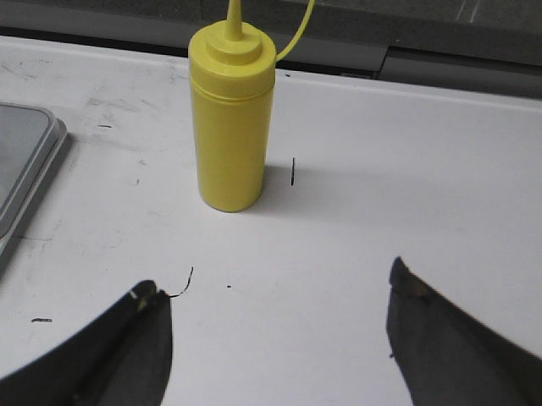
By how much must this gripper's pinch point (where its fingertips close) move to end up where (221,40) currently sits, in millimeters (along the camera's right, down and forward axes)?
(-33, -131, 156)

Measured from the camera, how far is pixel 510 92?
543 mm

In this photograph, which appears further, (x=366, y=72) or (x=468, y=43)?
(x=366, y=72)

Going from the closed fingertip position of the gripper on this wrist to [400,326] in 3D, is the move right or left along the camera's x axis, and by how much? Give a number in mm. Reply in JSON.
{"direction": "right", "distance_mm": 30}

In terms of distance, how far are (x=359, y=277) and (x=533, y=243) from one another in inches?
7.14

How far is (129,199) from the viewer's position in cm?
39.9

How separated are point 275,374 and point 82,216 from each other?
0.221 meters

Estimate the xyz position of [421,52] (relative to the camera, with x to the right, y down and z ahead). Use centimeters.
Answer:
(18.5, -17.0, 50.8)

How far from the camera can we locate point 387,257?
38.6 centimetres

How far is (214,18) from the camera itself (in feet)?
1.556

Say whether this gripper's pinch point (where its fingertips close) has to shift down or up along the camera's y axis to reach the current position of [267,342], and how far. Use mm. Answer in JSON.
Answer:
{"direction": "down", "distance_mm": 86}

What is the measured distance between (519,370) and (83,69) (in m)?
0.533

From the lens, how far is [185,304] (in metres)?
0.344

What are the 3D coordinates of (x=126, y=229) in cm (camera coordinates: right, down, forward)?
(-12.9, 3.3, 38.0)

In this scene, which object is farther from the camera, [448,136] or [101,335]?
[448,136]

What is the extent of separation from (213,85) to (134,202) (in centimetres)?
17.2

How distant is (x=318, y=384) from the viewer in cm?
31.7

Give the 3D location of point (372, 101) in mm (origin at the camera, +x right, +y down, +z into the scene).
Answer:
(127, -112, 512)

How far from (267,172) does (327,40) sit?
0.628 ft

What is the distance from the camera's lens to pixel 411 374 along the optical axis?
99mm

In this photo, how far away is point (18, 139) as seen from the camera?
15.06 inches

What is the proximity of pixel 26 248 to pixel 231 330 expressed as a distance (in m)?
0.190

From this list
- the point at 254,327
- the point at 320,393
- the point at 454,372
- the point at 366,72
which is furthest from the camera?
the point at 366,72

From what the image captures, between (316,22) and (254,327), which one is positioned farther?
(316,22)

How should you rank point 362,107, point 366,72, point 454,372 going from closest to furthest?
point 454,372
point 362,107
point 366,72

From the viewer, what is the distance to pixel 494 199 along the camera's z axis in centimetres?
43.7

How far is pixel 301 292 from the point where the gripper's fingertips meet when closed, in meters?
0.250
